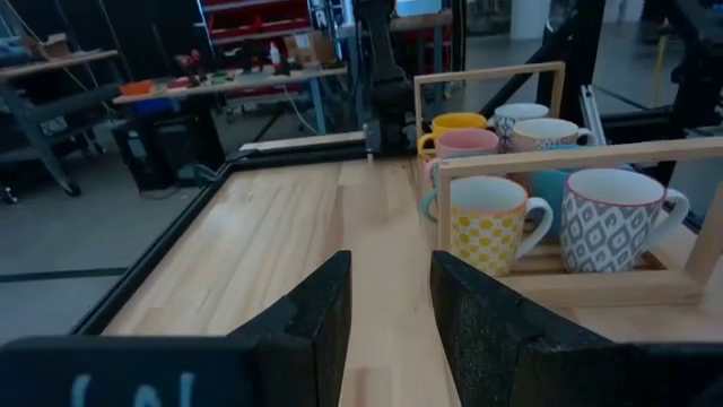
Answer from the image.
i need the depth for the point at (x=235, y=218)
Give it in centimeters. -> about 63.0 centimeters
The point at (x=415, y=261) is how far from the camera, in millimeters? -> about 472 millimeters
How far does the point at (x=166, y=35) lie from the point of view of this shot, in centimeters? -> about 423.2 centimeters
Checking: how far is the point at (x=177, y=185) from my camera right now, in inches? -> about 135.1 inches
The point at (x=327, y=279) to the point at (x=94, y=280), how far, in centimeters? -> about 277.8 centimeters
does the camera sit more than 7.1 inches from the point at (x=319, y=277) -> nope
